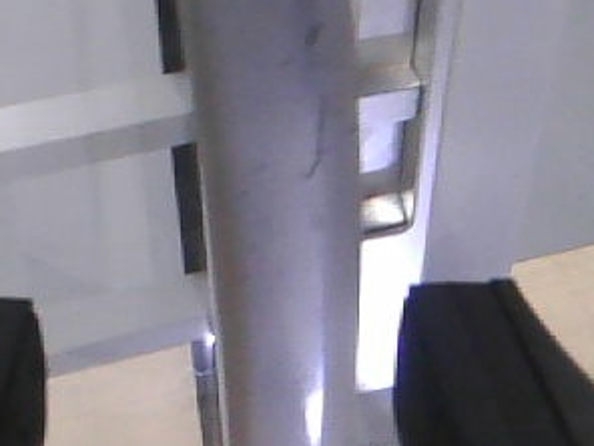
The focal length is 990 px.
Checking: how far is the surface at (428, 121) from my camera right now?

approx. 11.0in

Please report the distance between the lens and the surface at (203, 117).

approx. 4.9in

I'd like the distance from the camera to the surface at (298, 13).

approx. 4.5in

Estimate the real-world distance between the surface at (7, 330) and the surface at (478, 418).

approx. 2.0in

Depth estimate for the surface at (235, 187), please.

approx. 5.2in

Does the surface at (478, 418) or the surface at (277, 143) sit farther from the camera?

the surface at (277, 143)

Estimate, in the real 3D scene, the distance from the surface at (235, 187) to the surface at (428, 121).

approx. 6.1in

Please estimate how far the surface at (203, 117) lies from the surface at (298, 13).

approx. 0.8in

